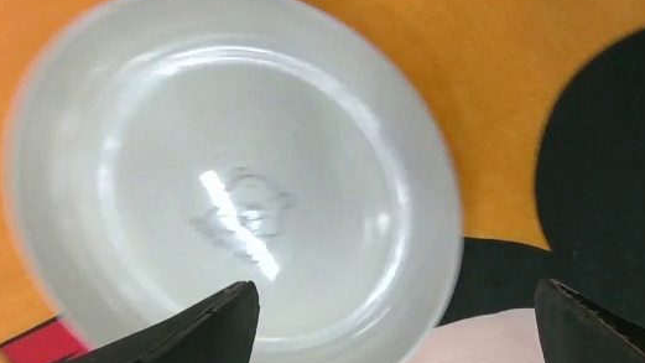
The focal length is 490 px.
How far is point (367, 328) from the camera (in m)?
0.243
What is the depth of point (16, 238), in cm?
24.5
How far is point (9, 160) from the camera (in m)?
0.204
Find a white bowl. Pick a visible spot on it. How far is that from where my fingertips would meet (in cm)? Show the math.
Where the fingertips would meet: at (394, 292), depth ≈ 14.9 cm
White bowl: at (209, 135), depth ≈ 21.6 cm
Ahead = object depth - fingertip depth = 21.6 - 14.9 = 6.7 cm
Right of the fingertips ≈ -8.2 cm
Down from the fingertips ≈ -6.1 cm
Distance = √(ahead² + right² + down²) = √(6.7² + (-8.2)² + (-6.1)²) = 12.2 cm
